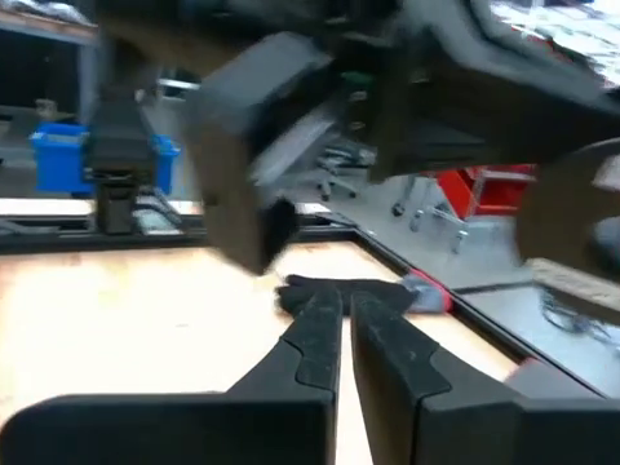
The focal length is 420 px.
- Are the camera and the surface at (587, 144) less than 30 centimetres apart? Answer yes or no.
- Yes
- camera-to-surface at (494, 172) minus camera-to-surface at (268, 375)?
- 286.3 centimetres
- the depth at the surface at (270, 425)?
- 3.5 centimetres
